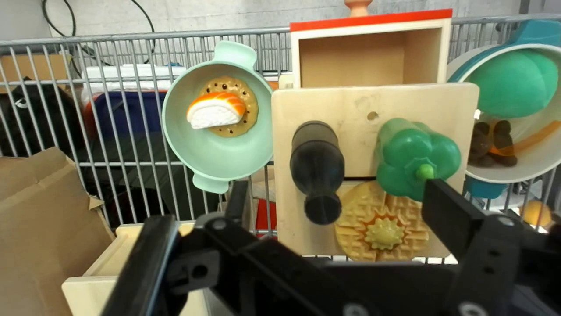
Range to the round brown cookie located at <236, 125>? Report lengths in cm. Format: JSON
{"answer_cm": 34.5}
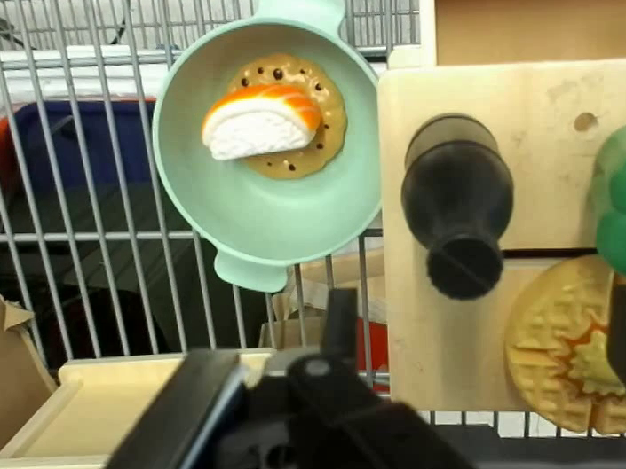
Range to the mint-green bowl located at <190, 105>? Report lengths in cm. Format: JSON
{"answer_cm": 33.4}
